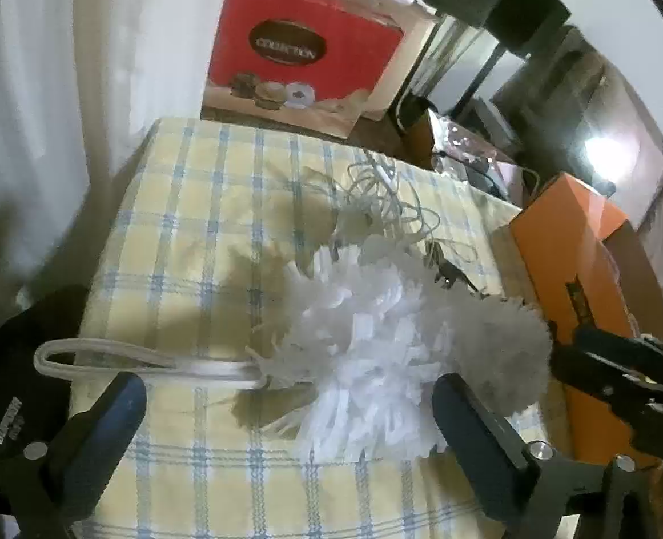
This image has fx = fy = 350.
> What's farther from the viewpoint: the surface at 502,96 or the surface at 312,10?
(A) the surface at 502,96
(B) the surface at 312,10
(A)
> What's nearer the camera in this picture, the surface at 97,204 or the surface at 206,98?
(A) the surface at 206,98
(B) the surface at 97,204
(B)
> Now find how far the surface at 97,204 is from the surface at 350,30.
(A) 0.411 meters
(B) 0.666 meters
(A)
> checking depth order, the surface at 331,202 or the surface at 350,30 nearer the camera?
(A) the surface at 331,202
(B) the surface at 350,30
(A)
